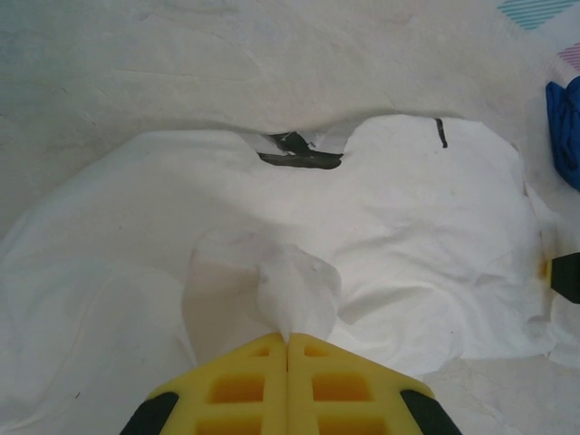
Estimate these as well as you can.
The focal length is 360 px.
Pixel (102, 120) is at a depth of 24.7 centimeters.
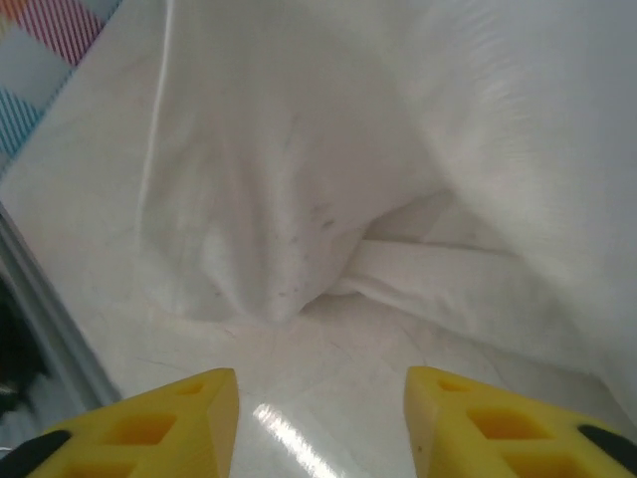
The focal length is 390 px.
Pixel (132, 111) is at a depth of 44.5 centimeters.
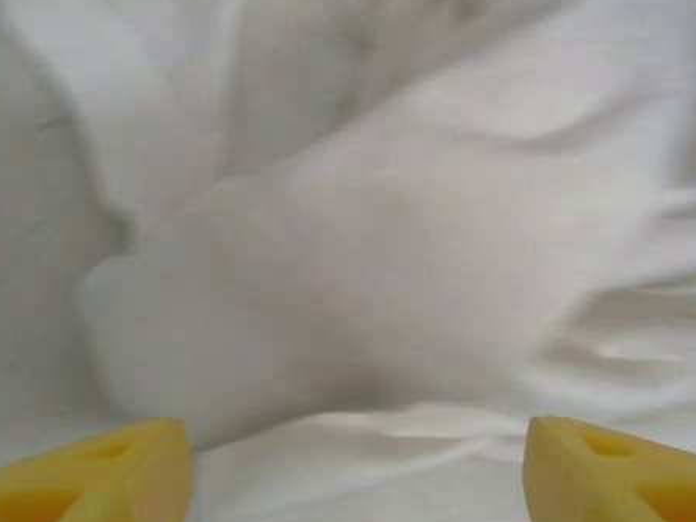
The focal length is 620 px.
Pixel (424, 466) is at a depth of 19.4 centimeters.
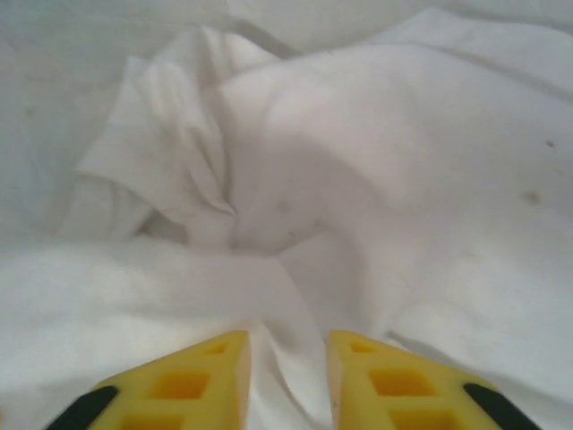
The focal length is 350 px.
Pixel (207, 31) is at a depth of 22.9 centimeters.
